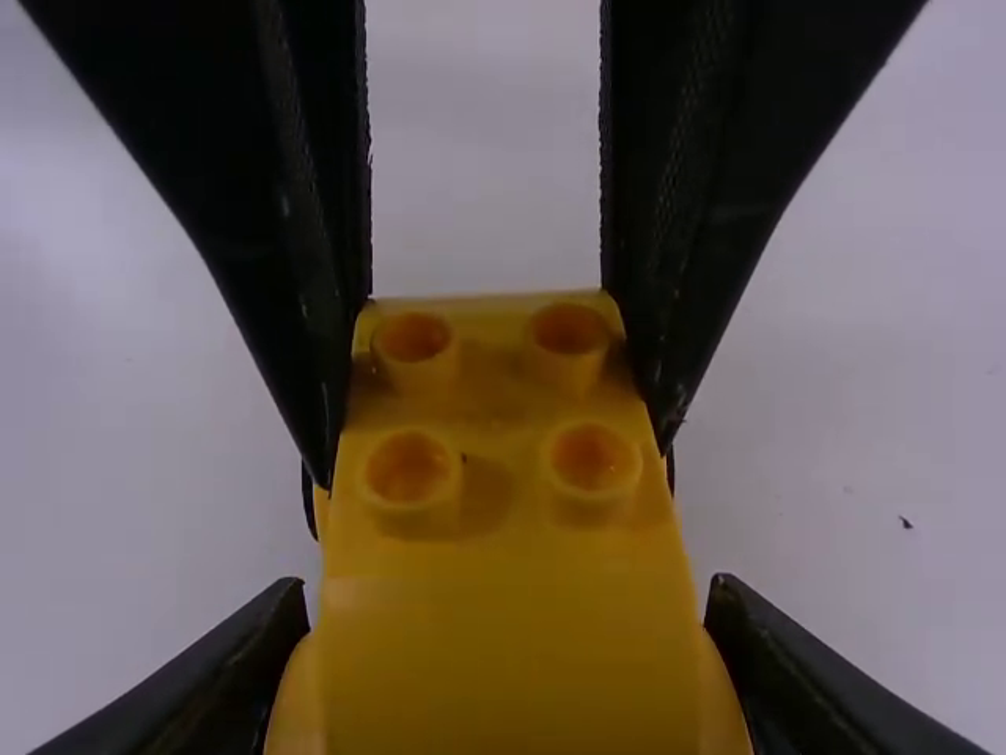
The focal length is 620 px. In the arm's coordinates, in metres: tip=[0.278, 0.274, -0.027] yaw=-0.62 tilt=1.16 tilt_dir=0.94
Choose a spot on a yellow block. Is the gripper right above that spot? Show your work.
Yellow block: at (495, 472)
Where the gripper would land: (509, 610)
Gap right in the picture ≈ -0.002 m
Gap up in the picture ≈ -0.003 m
Picture right, in the arm's axes = (cos(yaw), sin(yaw)) = (cos(-0.62), sin(-0.62)) = (0.814, -0.581)
Picture up, in the arm's axes = (-sin(yaw), cos(yaw)) = (0.581, 0.814)
Move = gap right × picture right + gap up × picture up = -0.002 × (0.814, -0.581) + (-0.003) × (0.581, 0.814) = (-0.003, -0.001) m
New position = tip + move = (0.278, 0.274) + (-0.003, -0.001) = (0.275, 0.273) m
Length of the move = √((-0.003)² + (-0.001)²) = 0.003 m
Lined up (within 0.02 m)? 0.003 < 0.02, so yes
